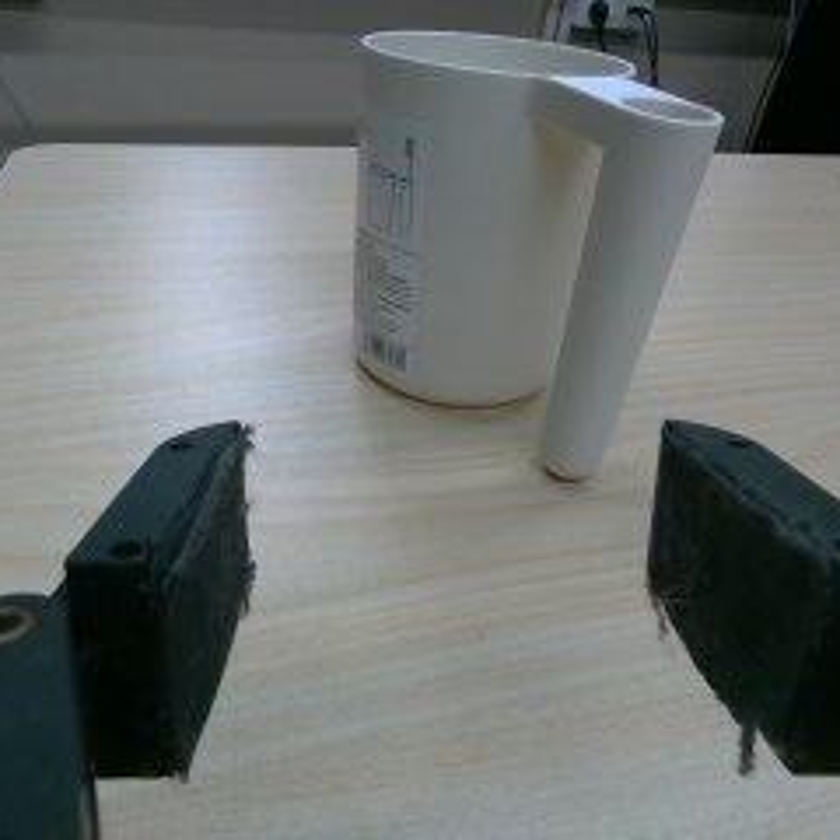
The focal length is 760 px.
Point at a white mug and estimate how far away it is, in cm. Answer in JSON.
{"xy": [533, 162], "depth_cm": 19.1}
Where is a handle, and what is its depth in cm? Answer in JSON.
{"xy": [652, 131], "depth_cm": 15.3}
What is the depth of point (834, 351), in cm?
29.5
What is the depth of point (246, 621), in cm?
16.3
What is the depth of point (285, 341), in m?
0.267
